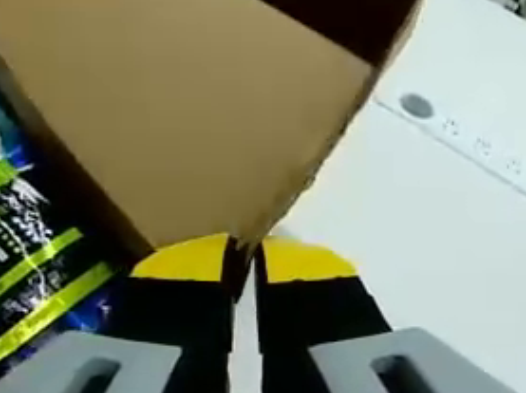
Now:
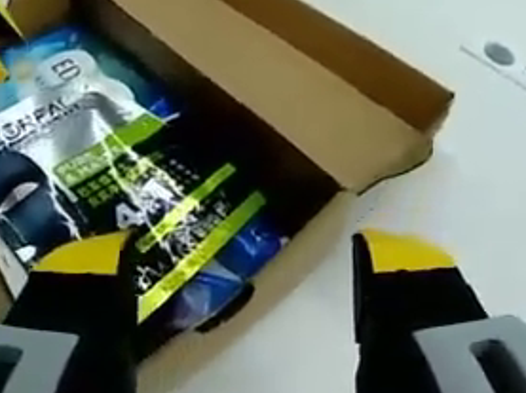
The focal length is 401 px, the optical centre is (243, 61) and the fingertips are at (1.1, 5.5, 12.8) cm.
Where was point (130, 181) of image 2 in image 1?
out of view
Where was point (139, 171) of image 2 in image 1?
out of view
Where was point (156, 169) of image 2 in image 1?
out of view
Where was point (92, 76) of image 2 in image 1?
out of view
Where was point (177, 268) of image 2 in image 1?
[0, 340]
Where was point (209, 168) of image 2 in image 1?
[52, 230]
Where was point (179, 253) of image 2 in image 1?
[5, 323]
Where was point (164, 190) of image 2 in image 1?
[0, 250]
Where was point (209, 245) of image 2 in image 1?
[38, 318]
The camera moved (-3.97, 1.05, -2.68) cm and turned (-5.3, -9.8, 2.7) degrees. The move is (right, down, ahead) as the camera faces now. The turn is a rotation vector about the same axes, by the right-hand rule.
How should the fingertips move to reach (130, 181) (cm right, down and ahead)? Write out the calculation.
In image 1: out of view, so can't triangulate
Depth ≈ 19.7 cm
Right of the camera ≈ -5.9 cm
Down from the camera ≈ 6.3 cm
From the fingertips = (right, down, depth) − fingertips = (-5.9, 6.3, 19.7) − (1.1, 5.5, 12.8) = (-7.0, 0.8, 6.9) cm
If I closed now, would that point be between the fingertips? no
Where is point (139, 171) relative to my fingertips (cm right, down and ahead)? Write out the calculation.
In image 1: out of view, so can't triangulate
Depth ≈ 20.3 cm
Right of the camera ≈ -5.5 cm
Down from the camera ≈ 5.9 cm
From the fingertips = (right, down, depth) − fingertips = (-5.5, 5.9, 20.3) − (1.1, 5.5, 12.8) = (-6.6, 0.4, 7.5) cm
If I closed now, would that point be between the fingertips? no
